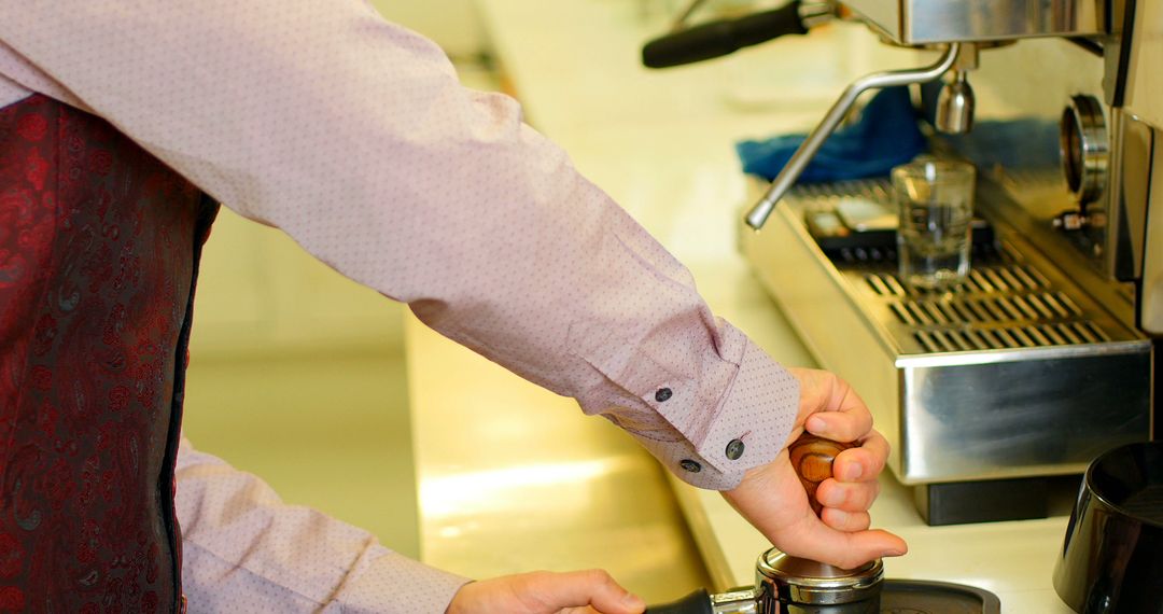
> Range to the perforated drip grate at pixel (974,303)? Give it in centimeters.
142.3 cm
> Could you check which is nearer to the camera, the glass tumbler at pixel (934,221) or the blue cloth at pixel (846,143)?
The glass tumbler
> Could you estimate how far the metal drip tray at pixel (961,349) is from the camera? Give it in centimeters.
132.6 cm
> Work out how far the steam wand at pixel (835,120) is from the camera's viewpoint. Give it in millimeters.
1350 mm
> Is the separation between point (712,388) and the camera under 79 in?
Yes
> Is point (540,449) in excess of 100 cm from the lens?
Yes
